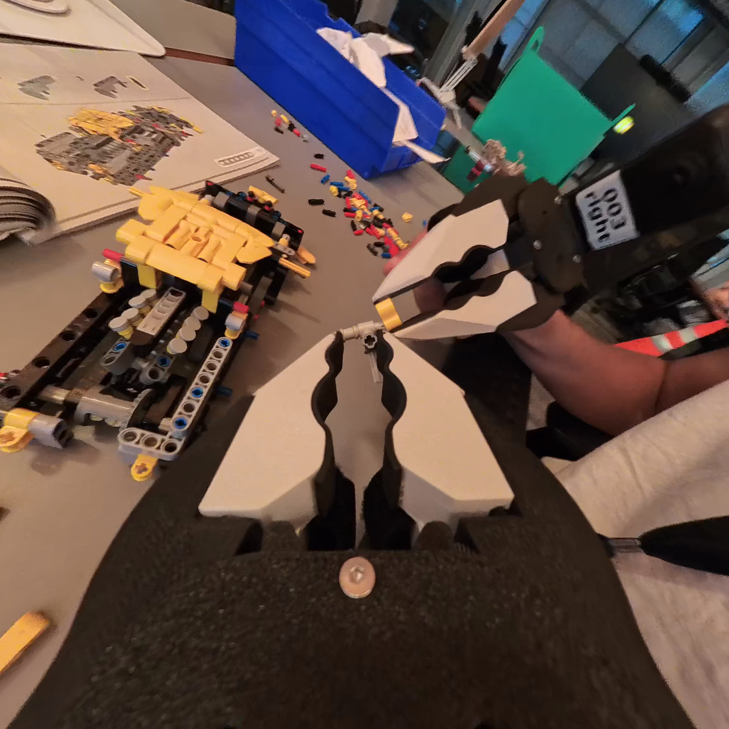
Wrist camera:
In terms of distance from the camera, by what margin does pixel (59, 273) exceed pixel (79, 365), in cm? approx. 2.8 cm
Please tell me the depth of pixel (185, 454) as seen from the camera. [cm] approx. 7.5 cm
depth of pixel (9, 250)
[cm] approx. 17.6 cm
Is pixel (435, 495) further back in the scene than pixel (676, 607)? no
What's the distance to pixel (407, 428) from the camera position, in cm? approx. 8.3 cm
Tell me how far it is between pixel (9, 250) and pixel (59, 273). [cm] approx. 2.6 cm
